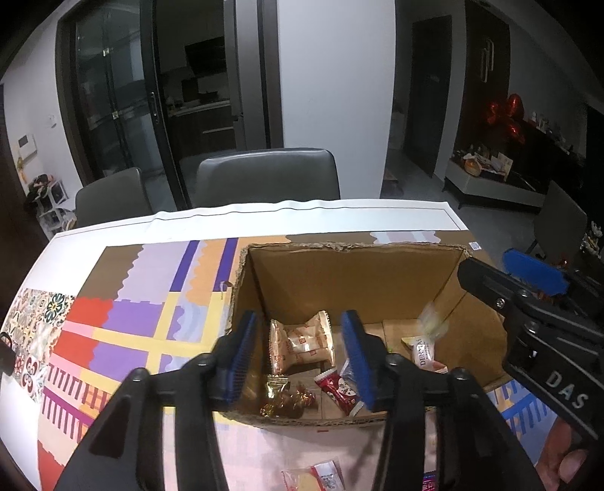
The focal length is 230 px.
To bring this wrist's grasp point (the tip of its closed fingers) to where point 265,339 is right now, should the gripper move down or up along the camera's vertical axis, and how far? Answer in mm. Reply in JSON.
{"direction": "down", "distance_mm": 62}

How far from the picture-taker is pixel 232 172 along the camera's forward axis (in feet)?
1.804

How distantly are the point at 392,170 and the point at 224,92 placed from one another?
2.512 m

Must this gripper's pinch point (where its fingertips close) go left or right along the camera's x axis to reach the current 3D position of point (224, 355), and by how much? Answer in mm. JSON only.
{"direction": "left", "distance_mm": 29}

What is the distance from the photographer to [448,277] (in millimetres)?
233

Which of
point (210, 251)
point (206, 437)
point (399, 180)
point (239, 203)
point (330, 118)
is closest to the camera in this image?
point (206, 437)

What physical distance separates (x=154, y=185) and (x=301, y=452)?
1.732m

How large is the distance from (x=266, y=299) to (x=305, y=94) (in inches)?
43.83

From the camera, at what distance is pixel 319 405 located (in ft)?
0.742

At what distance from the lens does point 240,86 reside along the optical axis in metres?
1.081

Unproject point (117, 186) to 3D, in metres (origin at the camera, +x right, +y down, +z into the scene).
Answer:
(-0.615, -0.238, 0.584)

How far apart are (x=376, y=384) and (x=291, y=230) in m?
0.420

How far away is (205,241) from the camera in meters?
0.459

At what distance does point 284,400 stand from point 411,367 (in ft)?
0.659

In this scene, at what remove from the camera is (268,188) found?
56.6 centimetres

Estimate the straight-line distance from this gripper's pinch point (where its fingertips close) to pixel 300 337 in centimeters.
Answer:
12.7

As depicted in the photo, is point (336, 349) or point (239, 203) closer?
point (336, 349)

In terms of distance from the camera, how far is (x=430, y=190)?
2118 millimetres

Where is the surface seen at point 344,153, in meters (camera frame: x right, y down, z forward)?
(0.258, -0.579, 1.203)

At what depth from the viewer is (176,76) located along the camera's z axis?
2.281 m

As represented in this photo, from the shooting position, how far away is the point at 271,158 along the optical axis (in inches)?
21.47

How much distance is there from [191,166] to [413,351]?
307.1cm

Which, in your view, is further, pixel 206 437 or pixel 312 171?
pixel 312 171

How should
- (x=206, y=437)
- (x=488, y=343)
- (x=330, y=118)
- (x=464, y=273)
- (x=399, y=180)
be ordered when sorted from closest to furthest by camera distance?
(x=206, y=437) → (x=464, y=273) → (x=488, y=343) → (x=330, y=118) → (x=399, y=180)

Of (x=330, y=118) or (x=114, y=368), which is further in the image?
(x=330, y=118)

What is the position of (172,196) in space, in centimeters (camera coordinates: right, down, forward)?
(-91.0, -43.5, 145.4)

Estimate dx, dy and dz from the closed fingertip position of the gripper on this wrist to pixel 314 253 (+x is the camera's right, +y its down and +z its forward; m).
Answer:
(0.014, -0.038, 0.080)
